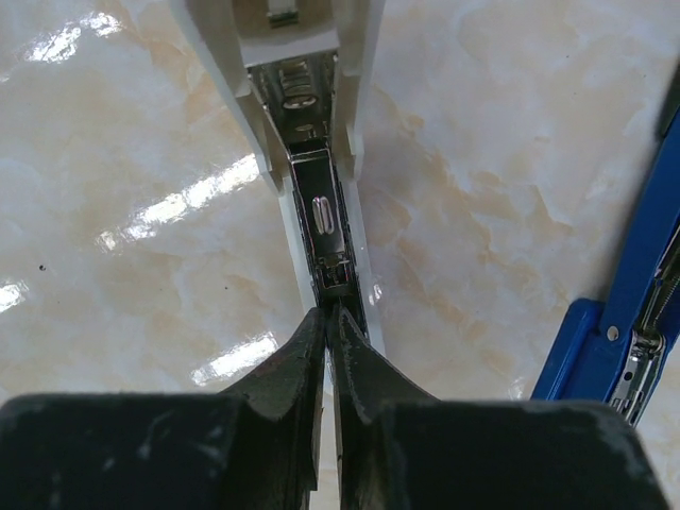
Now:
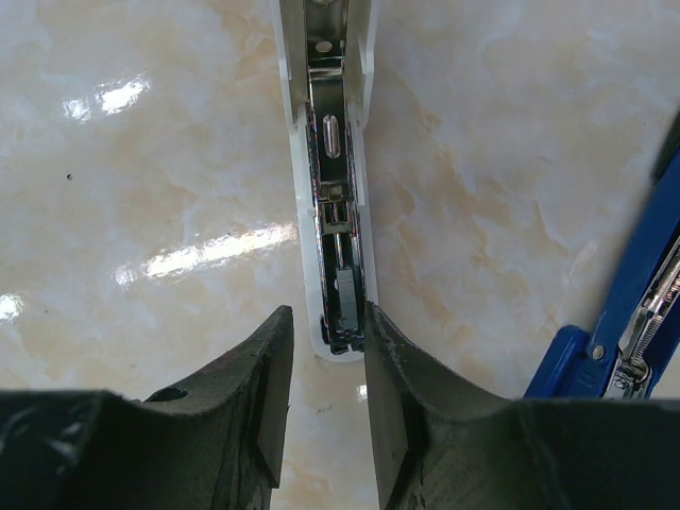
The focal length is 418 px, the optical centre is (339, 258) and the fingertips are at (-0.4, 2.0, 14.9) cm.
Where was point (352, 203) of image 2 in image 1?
[350, 266]
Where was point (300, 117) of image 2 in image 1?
[285, 182]
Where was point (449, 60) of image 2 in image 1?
[422, 47]
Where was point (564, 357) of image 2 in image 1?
[579, 332]
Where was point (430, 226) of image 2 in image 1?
[430, 235]
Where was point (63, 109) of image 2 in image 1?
[9, 200]
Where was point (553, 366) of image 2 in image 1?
[568, 341]
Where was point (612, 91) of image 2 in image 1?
[607, 45]
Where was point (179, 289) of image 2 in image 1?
[192, 350]
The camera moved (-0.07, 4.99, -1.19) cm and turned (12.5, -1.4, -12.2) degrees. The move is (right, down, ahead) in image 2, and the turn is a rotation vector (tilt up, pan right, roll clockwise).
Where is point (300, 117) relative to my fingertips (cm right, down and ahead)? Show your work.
Match in image 1: (285, 182)
Lens distortion: small
With the camera's turn undone = (285, 182) rotated by (-12.5, 1.4, 12.2) degrees = (304, 265)
Shift in y = 265 - 117 = 148 px
Pixels from centre = 265 - 258 = 7 px
Depth = (focal length * move down - pixels from centre * move ahead) / shift = (418 * 4.99 - 7 * (-1.19)) / 148 = (2085.82 - (-8.33)) / 148 = 2094.15 / 148 = 14.1 cm
Right of the camera = (x - centre x) * depth / focal length = (300 - 339) * 14.1 / 418 = -1.3 cm
Down from the camera = (y - centre y) * depth / focal length = (117 - 258) * 14.1 / 418 = -4.8 cm
Offset = (right, down, depth) - fingertips = (-1.3, -4.8, 14.1) - (-0.4, 2.0, 14.9) = (-0.9, -6.8, -0.8) cm
Between the fingers? no
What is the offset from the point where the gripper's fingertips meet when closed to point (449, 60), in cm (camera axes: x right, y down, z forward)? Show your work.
Match in image 1: (422, 47)
Lens distortion: small
With the camera's turn undone = (422, 47) rotated by (-12.5, 1.4, 12.2) degrees = (457, 171)
Shift in y = 171 - 60 = 111 px
Pixels from centre = 171 - 258 = -87 px
Depth = (focal length * move down - pixels from centre * move ahead) / shift = (418 * 4.99 - (-87) * (-1.19)) / 111 = (2085.82 - 103.53) / 111 = 1982.29 / 111 = 17.9 cm
Right of the camera: about 4.8 cm
Down from the camera: about -8.6 cm
Offset = (right, down, depth) - fingertips = (4.8, -8.6, 17.9) - (-0.4, 2.0, 14.9) = (5.2, -10.6, 3.0) cm
Between the fingers? no
